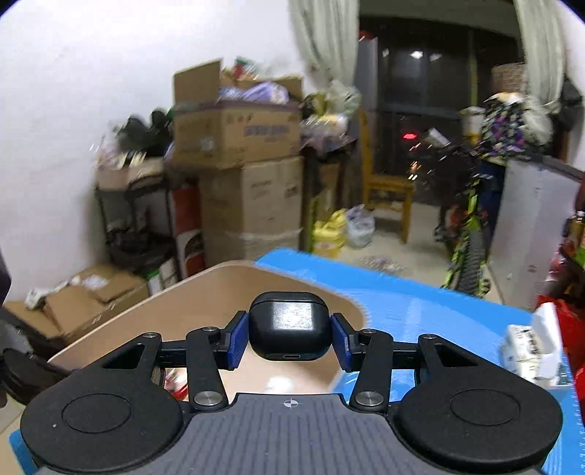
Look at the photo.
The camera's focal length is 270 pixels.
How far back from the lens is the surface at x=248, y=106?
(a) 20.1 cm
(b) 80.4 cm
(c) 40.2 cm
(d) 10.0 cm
b
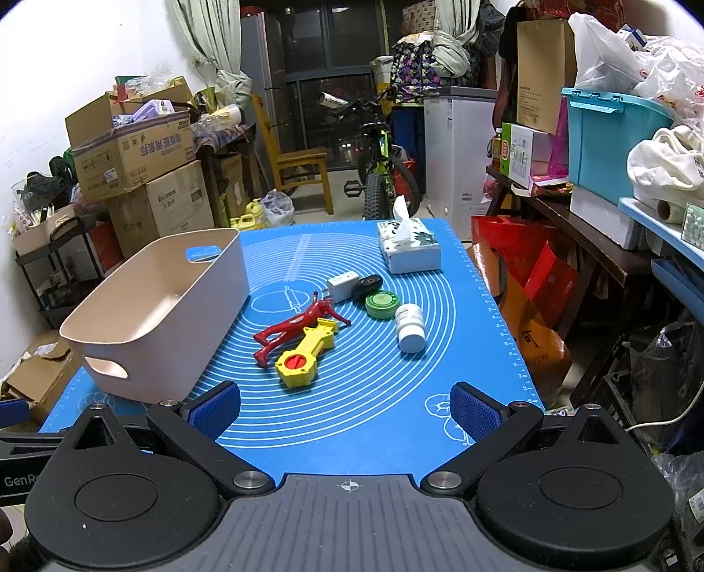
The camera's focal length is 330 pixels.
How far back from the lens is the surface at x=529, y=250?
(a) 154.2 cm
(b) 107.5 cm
b
